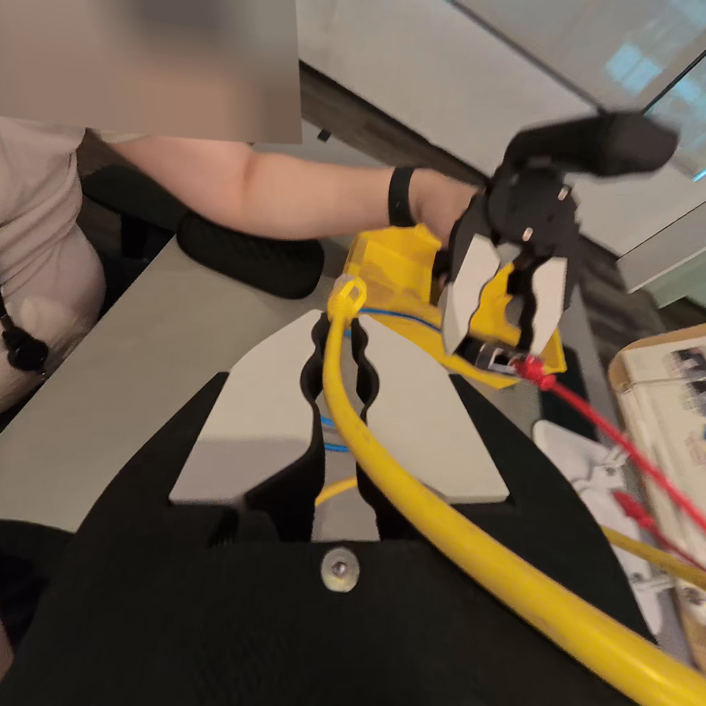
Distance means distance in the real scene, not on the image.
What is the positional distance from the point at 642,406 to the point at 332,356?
0.427m

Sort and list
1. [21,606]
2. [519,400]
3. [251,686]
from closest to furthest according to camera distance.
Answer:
[251,686], [21,606], [519,400]

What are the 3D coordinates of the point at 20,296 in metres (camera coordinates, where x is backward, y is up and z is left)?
(-0.308, 0.055, 0.317)

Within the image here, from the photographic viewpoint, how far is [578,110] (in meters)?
2.294

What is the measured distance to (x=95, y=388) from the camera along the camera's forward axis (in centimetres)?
29.7

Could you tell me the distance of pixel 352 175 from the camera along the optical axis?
13.59 inches

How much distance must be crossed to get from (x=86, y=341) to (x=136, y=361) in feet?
0.152

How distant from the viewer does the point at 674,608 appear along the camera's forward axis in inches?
18.06

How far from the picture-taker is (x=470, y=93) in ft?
7.566

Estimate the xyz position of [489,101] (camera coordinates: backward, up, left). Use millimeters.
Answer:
(-2328, 1805, -974)

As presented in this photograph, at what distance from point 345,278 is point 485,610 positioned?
127mm

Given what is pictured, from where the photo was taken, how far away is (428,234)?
52.9 centimetres

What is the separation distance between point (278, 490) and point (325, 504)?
29.3 centimetres

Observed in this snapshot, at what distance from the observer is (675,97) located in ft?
7.191

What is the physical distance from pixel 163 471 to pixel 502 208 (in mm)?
267

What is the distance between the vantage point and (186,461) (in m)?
0.071

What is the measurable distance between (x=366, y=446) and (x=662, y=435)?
0.425 meters

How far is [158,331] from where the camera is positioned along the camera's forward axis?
1.127 feet

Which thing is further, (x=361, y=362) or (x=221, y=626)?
(x=361, y=362)

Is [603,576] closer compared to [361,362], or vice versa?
[603,576]

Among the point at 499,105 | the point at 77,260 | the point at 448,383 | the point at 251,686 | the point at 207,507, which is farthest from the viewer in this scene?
the point at 499,105

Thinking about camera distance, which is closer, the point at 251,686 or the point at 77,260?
the point at 251,686

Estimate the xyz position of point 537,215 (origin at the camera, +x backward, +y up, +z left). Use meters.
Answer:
(-0.251, 0.105, -0.139)
